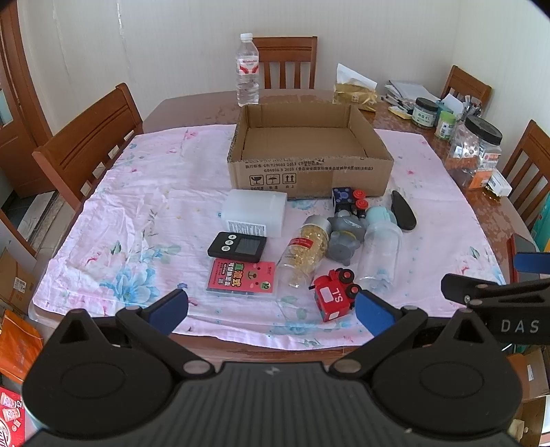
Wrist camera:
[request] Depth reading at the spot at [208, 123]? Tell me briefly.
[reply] 61.2 cm.
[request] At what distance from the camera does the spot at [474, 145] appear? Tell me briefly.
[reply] The depth is 37.1 cm.
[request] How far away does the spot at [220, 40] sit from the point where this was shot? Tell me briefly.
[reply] The depth is 111.3 cm.
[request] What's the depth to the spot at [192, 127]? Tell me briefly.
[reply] Close to 57.9 cm.
